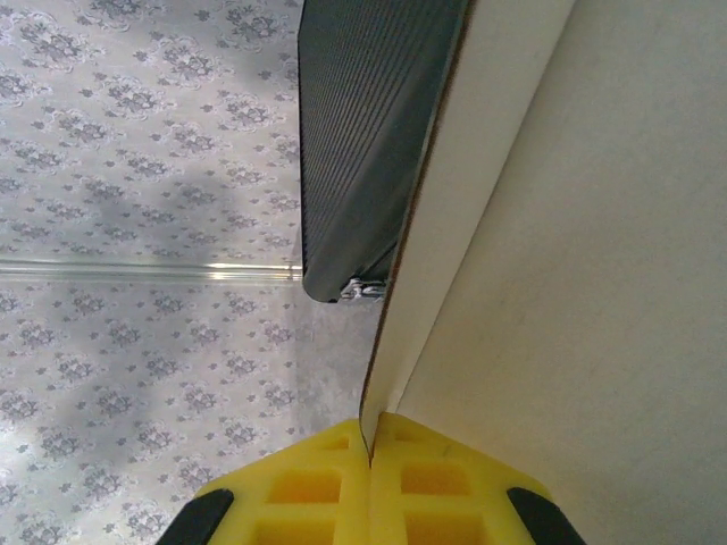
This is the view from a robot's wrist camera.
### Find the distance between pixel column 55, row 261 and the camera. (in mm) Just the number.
773

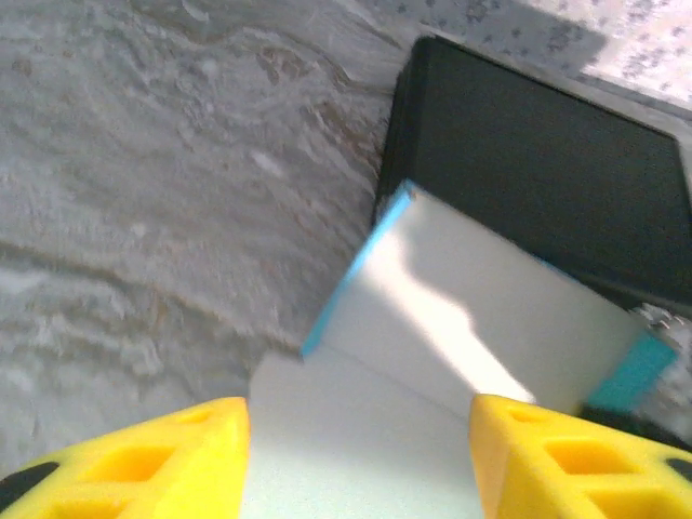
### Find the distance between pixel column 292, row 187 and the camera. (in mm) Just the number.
356

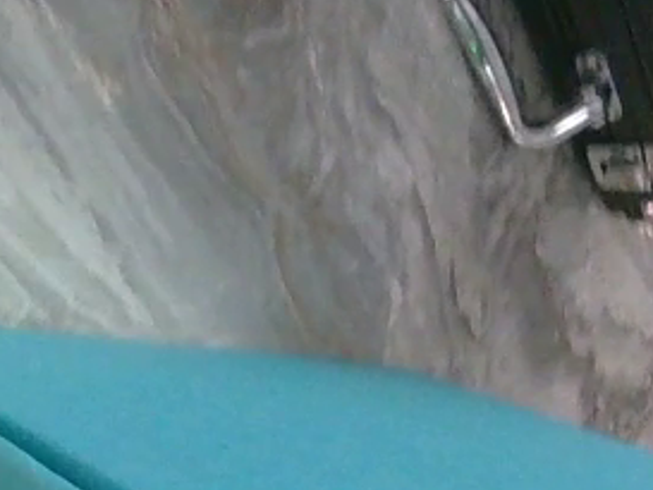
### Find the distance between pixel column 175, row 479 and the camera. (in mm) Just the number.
121

